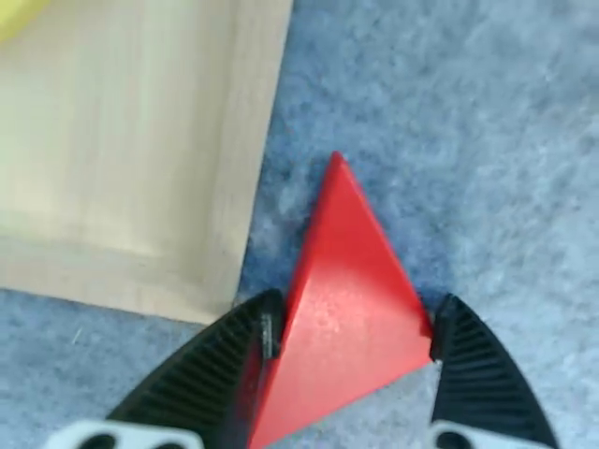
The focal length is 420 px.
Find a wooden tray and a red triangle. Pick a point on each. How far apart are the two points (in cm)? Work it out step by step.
Wooden tray: at (136, 102), depth ≈ 9.7 cm
Red triangle: at (358, 327), depth ≈ 11.3 cm
Offset in the image plane ≈ 7.7 cm
Depth offset = 11.3 − 9.7 = 1.6 cm
Distance = √(offset in the image plane² + depth offset²) = √(7.7² + 1.6²) = 7.9 cm
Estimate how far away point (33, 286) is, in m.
0.113
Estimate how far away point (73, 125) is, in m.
0.100
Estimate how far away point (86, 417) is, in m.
0.150
